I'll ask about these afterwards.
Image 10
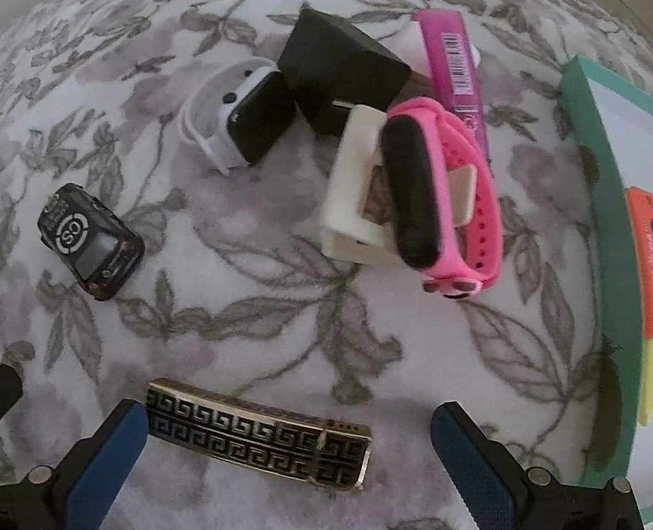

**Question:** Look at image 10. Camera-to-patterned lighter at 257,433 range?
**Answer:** 3.9 inches.

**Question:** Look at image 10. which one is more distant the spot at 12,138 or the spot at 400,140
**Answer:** The spot at 12,138.

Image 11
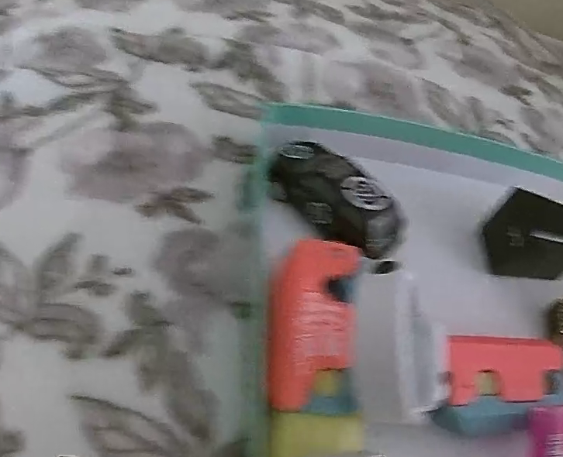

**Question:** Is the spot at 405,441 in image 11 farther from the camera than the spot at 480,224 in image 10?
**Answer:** Yes.

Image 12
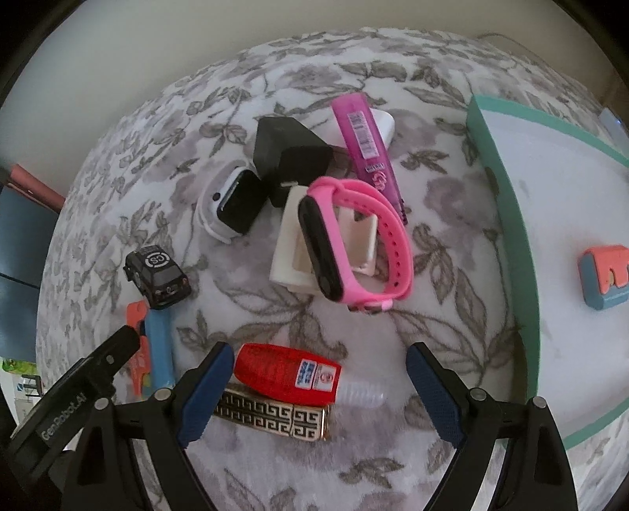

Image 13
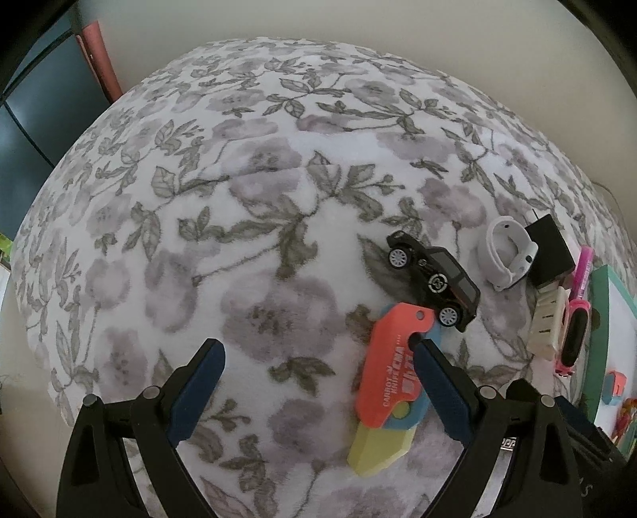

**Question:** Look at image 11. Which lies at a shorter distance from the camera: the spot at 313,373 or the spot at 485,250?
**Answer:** The spot at 313,373.

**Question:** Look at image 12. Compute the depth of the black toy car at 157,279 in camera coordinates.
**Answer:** 5.1 inches.

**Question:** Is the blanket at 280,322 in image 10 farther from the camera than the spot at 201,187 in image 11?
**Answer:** No.

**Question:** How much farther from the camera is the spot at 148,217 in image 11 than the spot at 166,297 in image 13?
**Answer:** 3.1 inches.

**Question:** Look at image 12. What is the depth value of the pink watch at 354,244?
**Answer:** 4.4 inches.

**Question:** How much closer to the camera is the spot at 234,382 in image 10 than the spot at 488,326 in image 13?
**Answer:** 1.0 inches.

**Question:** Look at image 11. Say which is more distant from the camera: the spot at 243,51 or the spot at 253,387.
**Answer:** The spot at 243,51.

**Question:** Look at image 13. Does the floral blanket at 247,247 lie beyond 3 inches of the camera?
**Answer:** Yes.

